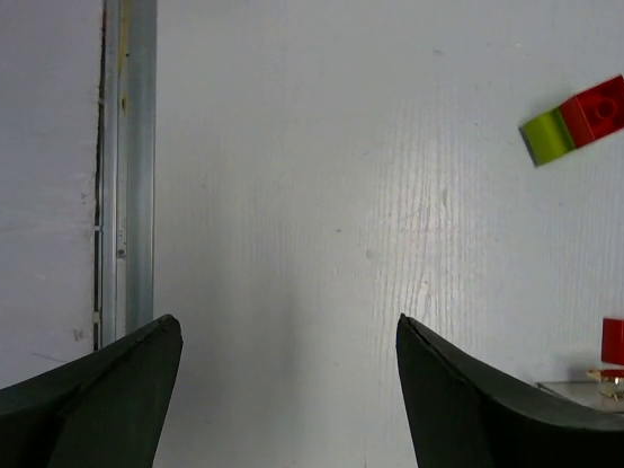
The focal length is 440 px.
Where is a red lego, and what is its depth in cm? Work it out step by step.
Position in the image: (603, 109)
Edge pixels: (589, 89), (609, 134)
Size in pixels = √((609 - 589)² + (134 - 89)²) = 49 px
Physical size ≈ 3.1 cm
Distance = focal length · physical size / size in pixels = 440 · 3.1 / 49 = 27.8 cm
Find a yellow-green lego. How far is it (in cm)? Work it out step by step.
Position in the image: (545, 134)
Edge pixels: (538, 117), (556, 157)
Size in pixels = √((556 - 538)² + (157 - 117)²) = 44 px
Physical size ≈ 2.9 cm
Distance = focal length · physical size / size in pixels = 440 · 2.9 / 44 = 29.0 cm
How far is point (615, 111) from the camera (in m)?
0.268
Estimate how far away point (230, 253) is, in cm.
32.0
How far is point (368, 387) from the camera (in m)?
0.317
